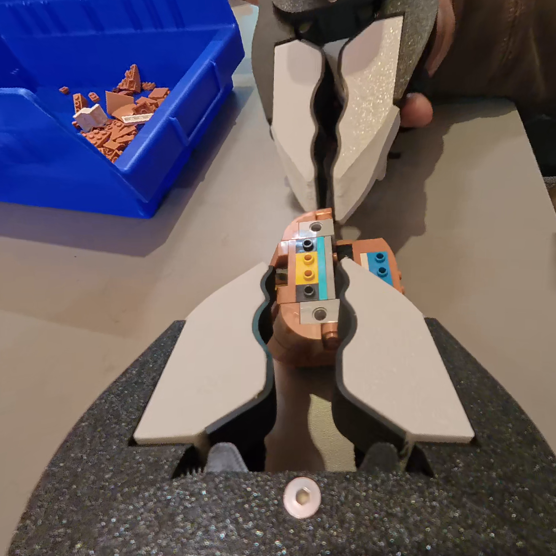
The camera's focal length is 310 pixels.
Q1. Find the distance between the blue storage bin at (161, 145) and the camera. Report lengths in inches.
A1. 8.9 in, roughly.

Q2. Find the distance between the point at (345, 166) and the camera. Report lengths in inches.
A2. 5.5 in, roughly.

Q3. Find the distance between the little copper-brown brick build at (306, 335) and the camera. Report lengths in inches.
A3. 4.5 in, roughly.

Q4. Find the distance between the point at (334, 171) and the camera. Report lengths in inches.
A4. 5.6 in, roughly.

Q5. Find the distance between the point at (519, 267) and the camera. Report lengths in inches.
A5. 6.6 in, roughly.

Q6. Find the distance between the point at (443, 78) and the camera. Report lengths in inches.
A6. 9.2 in, roughly.

